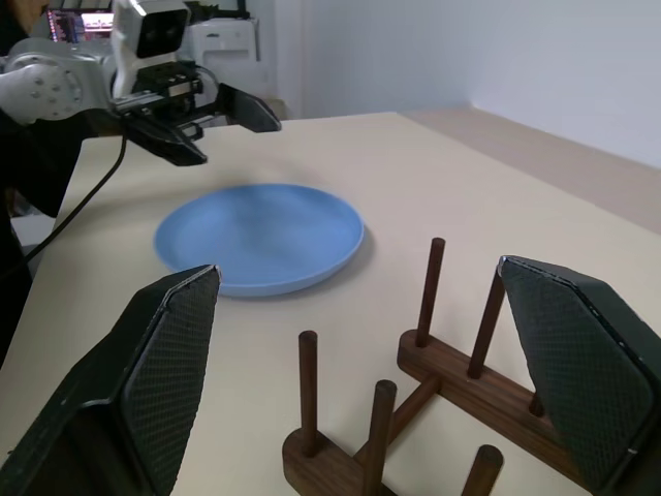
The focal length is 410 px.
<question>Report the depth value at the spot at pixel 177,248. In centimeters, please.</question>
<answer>About 36.4 centimeters.</answer>
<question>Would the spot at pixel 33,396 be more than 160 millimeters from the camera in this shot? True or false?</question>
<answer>True.</answer>
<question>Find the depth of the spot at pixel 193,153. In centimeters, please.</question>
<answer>About 32.0 centimeters.</answer>
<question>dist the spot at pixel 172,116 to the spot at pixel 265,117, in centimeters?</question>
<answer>About 7.9 centimeters.</answer>
